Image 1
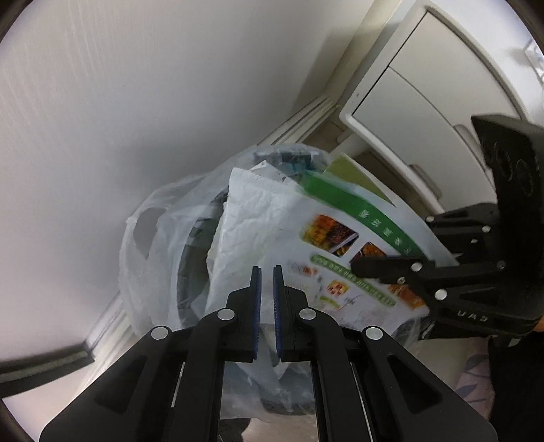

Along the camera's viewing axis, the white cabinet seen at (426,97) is 16.8 cm out.
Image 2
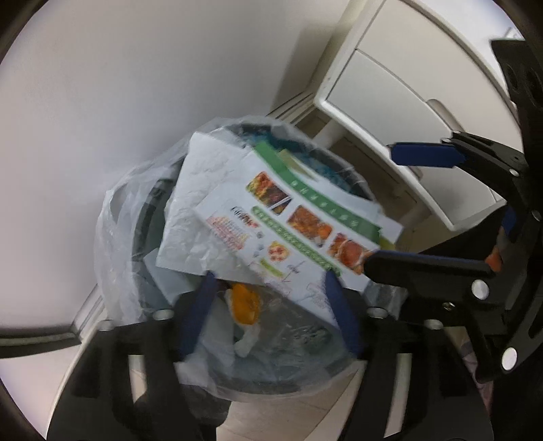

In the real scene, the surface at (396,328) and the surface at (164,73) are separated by 25.6 cm, point to point.
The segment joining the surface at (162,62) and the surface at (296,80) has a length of 41.0 cm.
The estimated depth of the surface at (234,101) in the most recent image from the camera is 30.5 cm.
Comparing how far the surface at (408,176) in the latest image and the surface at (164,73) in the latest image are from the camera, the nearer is the surface at (164,73) in the latest image.
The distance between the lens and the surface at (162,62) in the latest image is 13.5 cm.
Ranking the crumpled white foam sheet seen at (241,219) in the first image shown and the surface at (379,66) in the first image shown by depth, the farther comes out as the surface at (379,66) in the first image shown.
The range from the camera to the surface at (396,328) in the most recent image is 6.2 cm.
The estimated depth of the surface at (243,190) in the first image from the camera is 12.0 cm.
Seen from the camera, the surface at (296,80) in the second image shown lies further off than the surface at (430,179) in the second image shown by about 19.8 cm.
